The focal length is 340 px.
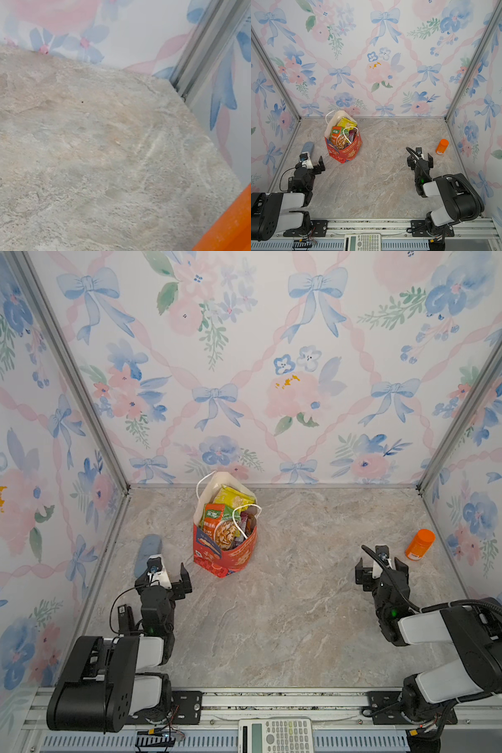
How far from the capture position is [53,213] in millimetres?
241

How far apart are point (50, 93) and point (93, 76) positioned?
0.277 feet

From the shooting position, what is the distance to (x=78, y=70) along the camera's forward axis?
17.26 inches

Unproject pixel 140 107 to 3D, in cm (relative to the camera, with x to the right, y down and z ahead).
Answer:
(1.1, -1.8, 42.6)

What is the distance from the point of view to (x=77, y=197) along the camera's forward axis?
265 millimetres

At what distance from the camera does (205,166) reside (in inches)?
15.07

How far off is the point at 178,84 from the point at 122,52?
9.4 cm

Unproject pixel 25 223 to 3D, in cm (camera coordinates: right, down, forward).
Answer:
(-6.9, 6.3, 22.2)

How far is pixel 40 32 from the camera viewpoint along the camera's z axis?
46.7 cm

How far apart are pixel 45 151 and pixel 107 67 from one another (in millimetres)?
211

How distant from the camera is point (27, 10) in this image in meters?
0.45

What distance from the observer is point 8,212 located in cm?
22.3

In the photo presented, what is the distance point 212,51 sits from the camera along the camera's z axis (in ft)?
1.74

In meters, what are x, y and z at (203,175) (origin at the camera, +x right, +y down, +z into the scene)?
(0.072, 0.049, 0.367)

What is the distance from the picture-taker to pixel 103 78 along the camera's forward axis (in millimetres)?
449
